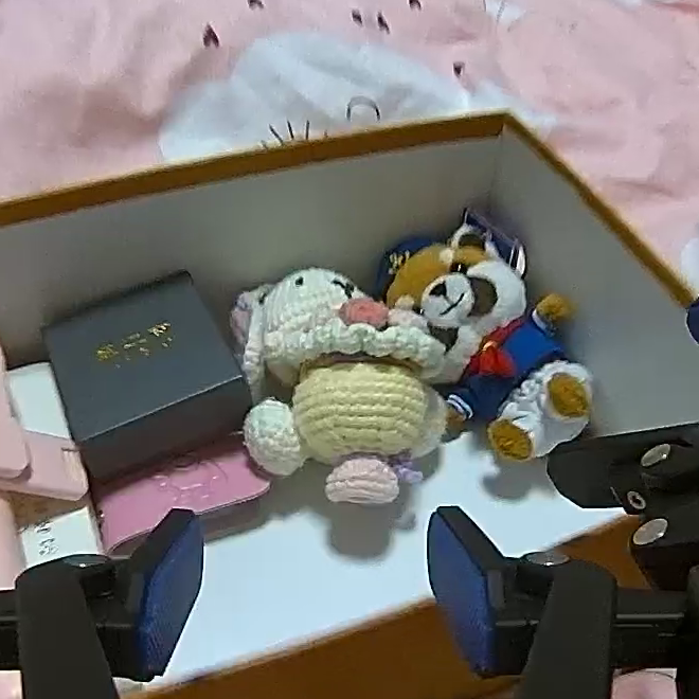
**Question:** To bring the sailor suit toward the knitted rabbit, should the gripper drag it leftward in the image?
1) yes 2) no
**Answer:** 1

**Question:** Starting at the sailor suit in the picture, which horizontal direction leads away from the knitted rabbit, right or left?
1) right 2) left
**Answer:** 1

